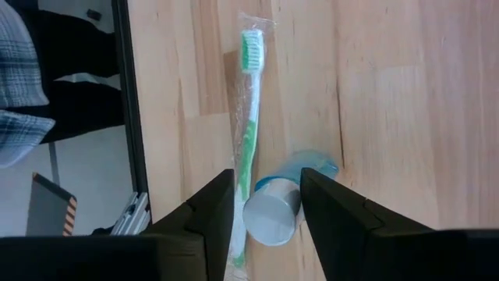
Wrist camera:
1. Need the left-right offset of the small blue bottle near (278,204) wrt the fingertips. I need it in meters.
right by 0.002 metres
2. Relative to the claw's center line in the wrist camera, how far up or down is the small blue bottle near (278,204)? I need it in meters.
down by 0.004 metres
